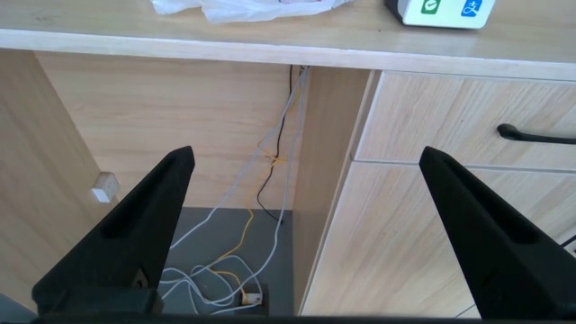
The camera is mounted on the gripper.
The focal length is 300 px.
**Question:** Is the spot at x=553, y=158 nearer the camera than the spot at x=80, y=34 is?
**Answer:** No

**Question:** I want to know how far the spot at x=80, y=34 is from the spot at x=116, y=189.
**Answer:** 104.4 centimeters

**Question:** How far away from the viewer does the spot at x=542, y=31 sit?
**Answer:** 30.4 centimeters

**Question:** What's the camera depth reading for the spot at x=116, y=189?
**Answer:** 115.2 centimeters

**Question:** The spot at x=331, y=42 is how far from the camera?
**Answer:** 26.4 centimeters

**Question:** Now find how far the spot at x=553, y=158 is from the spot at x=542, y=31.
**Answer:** 17.3 centimeters

